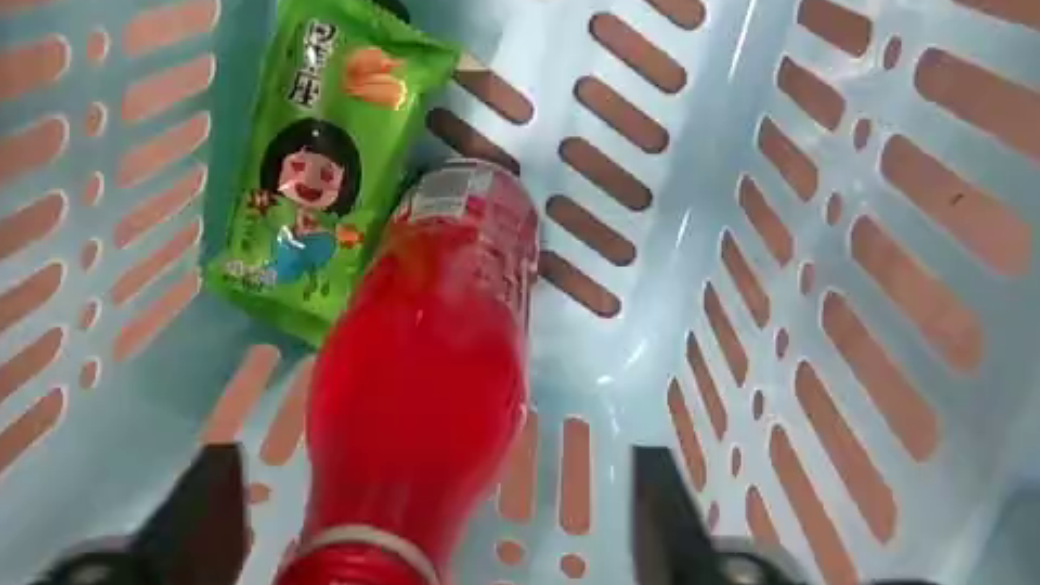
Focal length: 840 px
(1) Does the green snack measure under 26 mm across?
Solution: No
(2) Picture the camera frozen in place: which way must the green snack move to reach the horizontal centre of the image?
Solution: Right
